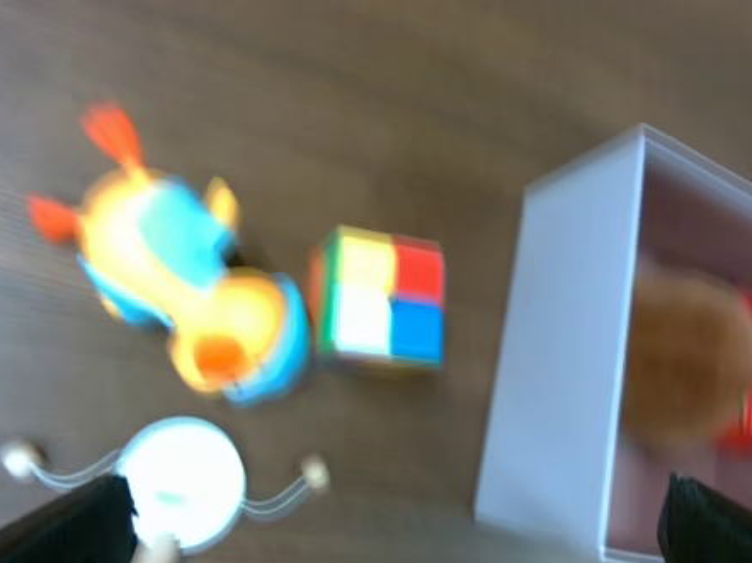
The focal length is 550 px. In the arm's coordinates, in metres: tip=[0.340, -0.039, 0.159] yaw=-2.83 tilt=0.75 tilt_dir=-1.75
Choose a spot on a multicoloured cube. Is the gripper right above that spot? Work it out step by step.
Multicoloured cube: at (376, 271)
Where the gripper would land: (242, 446)
Error right in the picture ~ 0.045 m
Error up in the picture ~ 0.076 m
Picture right, in the arm's axes = (cos(yaw), sin(yaw)) = (cos(-2.83), sin(-2.83)) = (-0.952, -0.307)
Picture up, in the arm's axes = (-sin(yaw), cos(yaw)) = (0.307, -0.952)
Move = error right * picture right + error up * picture up = 0.045 * (-0.952, -0.307) + 0.076 * (0.307, -0.952) = (-0.020, -0.086) m
New position = tip + move = (0.340, -0.039) + (-0.020, -0.086) = (0.320, -0.125) m
Distance to move = sqrt((-0.020)**2 + (-0.086)**2) = 0.088 m
Lined up (within 0.02 m)? 0.088 >= 0.02, so no
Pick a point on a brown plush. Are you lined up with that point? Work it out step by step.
Brown plush: at (695, 342)
Where the gripper would land: (242, 446)
Error right in the picture ~ 0.204 m
Error up in the picture ~ 0.051 m
Picture right, in the arm's axes = (cos(yaw), sin(yaw)) = (cos(-2.83), sin(-2.83)) = (-0.952, -0.307)
Picture up, in the arm's axes = (-sin(yaw), cos(yaw)) = (0.307, -0.952)
Move = error right * picture right + error up * picture up = 0.204 * (-0.952, -0.307) + 0.051 * (0.307, -0.952) = (-0.179, -0.111) m
New position = tip + move = (0.340, -0.039) + (-0.179, -0.111) = (0.161, -0.150) m
Distance to move = sqrt((-0.179)**2 + (-0.111)**2) = 0.211 m
Lined up (within 0.02 m)? 0.211 >= 0.02, so no
